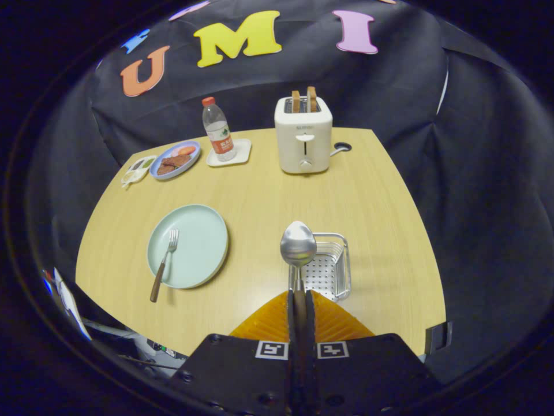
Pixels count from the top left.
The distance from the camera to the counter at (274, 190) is 43.0 cm.
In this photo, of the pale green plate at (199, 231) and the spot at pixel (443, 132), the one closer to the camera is the pale green plate at (199, 231).
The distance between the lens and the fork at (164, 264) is 31.2 cm.
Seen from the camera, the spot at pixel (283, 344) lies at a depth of 6.0 cm.
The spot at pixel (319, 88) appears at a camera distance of 56.7 cm.
